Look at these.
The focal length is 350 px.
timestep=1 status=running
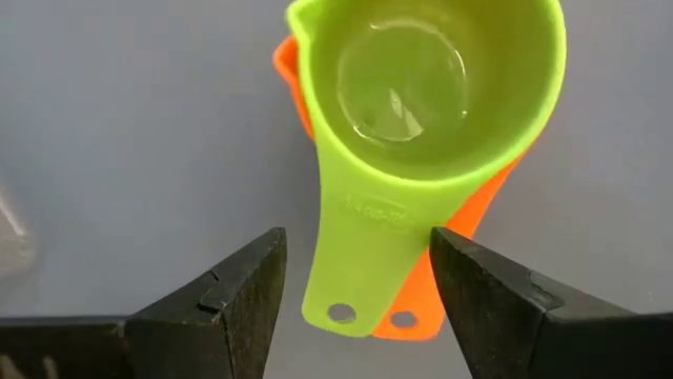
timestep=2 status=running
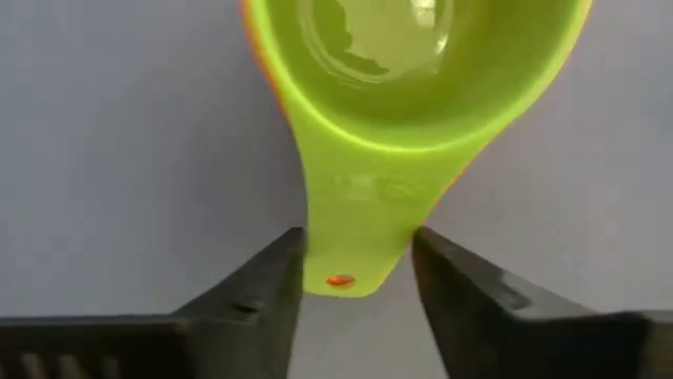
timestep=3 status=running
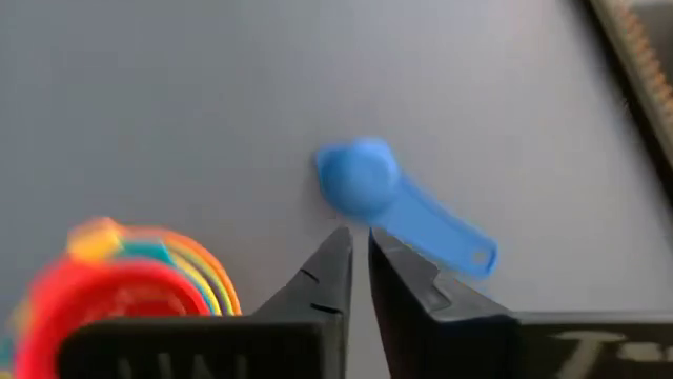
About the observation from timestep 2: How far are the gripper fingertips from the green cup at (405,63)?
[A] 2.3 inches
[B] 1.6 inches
A
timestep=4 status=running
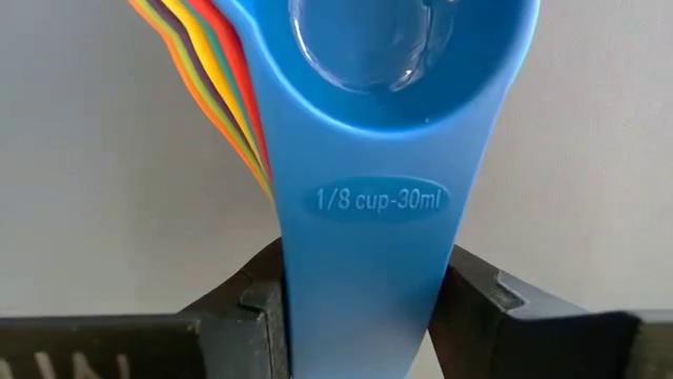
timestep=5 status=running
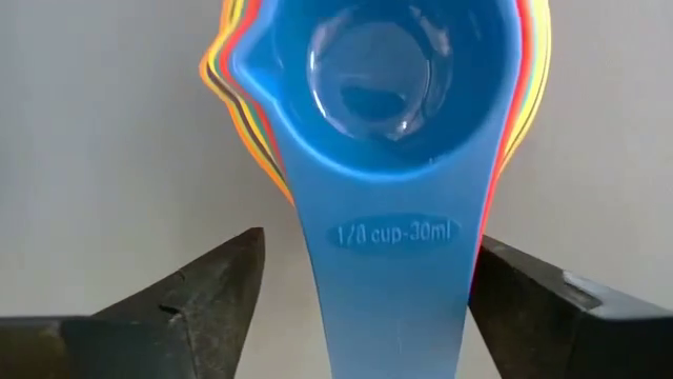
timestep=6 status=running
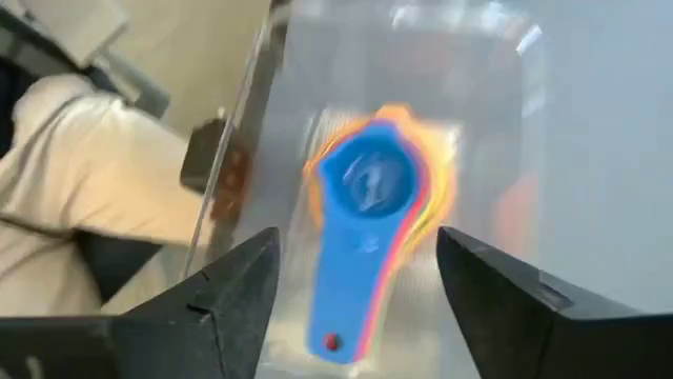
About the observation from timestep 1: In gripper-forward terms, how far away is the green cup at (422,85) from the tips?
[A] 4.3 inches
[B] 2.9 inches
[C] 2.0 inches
C
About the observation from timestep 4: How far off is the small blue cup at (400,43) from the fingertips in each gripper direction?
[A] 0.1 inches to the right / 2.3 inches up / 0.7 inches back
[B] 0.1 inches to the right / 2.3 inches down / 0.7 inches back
A
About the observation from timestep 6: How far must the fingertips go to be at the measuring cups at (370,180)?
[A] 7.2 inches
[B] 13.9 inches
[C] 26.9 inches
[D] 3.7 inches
D
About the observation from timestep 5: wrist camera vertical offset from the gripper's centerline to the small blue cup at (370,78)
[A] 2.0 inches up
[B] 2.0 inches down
A
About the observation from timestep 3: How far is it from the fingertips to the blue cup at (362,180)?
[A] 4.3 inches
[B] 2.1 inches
A
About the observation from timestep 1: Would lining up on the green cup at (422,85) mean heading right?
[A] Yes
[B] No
A
